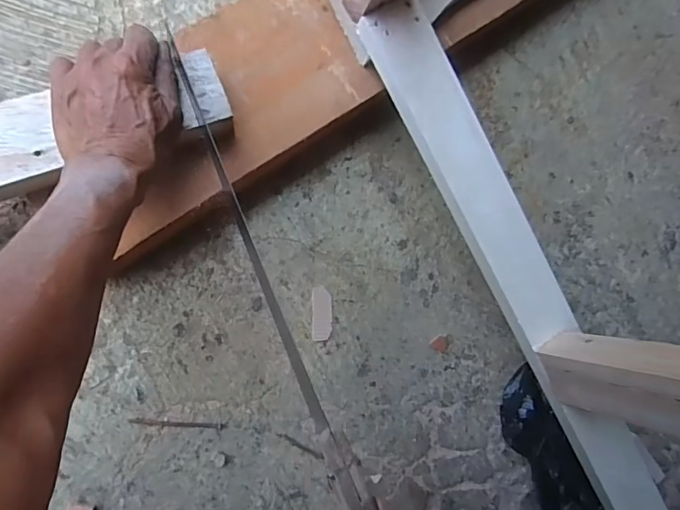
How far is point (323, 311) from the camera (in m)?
0.558
